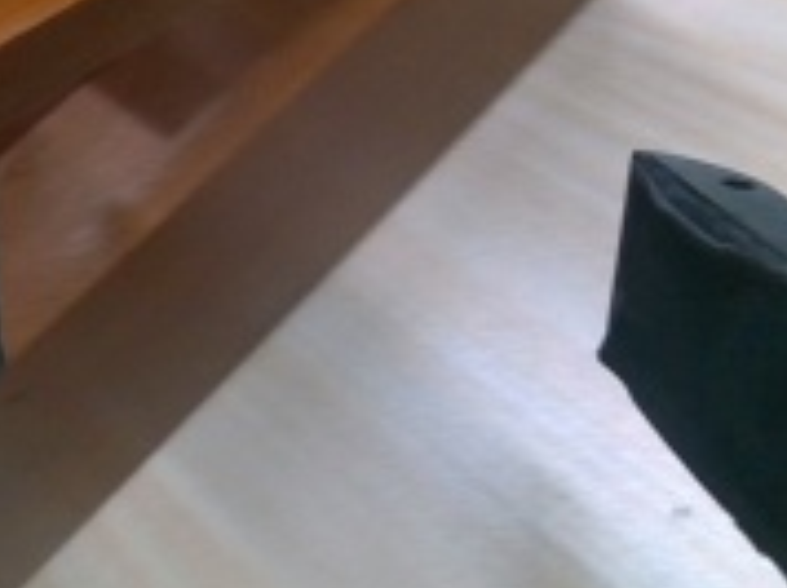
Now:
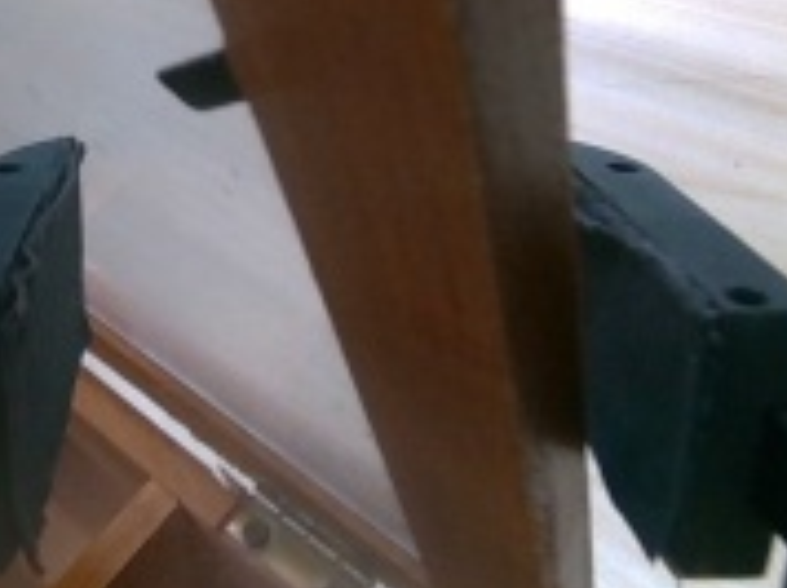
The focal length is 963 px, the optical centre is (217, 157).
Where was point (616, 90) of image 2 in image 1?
out of view
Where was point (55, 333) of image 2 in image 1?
on the gripper
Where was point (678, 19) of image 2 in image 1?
out of view
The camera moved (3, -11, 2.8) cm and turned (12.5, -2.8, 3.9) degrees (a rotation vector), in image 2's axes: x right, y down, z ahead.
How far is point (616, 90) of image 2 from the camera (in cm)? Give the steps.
Same point in image 1: out of view, so can't triangulate
Depth: about 26.5 cm
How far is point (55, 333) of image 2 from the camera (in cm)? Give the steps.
Same point in image 1: it moves with the camera, so can't triangulate
Depth: about 8.6 cm
